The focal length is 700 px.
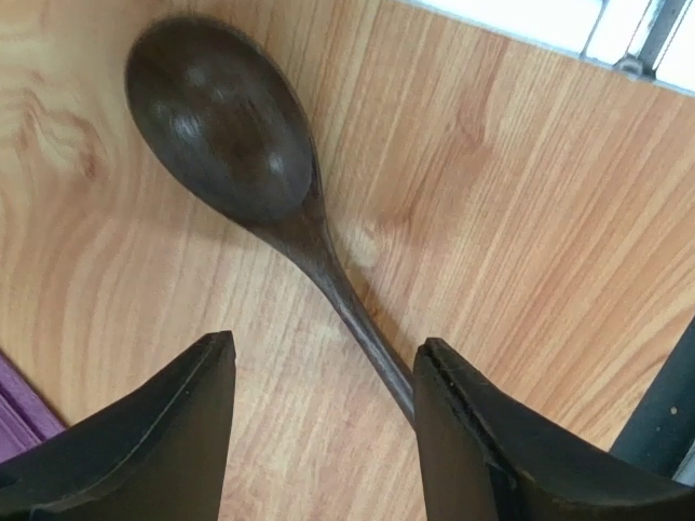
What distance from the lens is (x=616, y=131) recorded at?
0.536ft

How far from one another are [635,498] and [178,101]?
4.45 inches

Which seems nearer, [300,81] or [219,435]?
[219,435]

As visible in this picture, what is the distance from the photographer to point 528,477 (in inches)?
2.91

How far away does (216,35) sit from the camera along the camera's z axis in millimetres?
144

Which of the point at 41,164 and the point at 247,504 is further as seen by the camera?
the point at 247,504

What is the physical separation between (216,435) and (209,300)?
0.193ft

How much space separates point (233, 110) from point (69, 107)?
0.042 metres

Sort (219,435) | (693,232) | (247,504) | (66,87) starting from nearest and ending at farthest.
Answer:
(219,435) < (66,87) < (693,232) < (247,504)

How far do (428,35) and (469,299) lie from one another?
67 mm

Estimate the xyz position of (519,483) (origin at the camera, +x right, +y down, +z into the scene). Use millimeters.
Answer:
(18, 23, 71)

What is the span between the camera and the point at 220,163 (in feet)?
0.485

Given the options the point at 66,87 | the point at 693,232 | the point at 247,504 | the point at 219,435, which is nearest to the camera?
the point at 219,435

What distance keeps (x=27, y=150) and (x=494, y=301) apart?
0.397 feet

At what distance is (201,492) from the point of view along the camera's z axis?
111mm

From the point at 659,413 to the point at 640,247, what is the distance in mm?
73

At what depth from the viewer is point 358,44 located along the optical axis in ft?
0.502

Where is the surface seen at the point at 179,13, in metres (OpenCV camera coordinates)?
(-0.036, -0.053, 0.149)

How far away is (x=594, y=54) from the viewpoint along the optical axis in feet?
0.576

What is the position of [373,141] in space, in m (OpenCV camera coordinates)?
(0.006, -0.028, 0.163)

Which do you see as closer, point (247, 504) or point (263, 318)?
point (263, 318)

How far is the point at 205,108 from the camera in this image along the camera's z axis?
0.143m

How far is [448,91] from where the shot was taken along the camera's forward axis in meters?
0.158
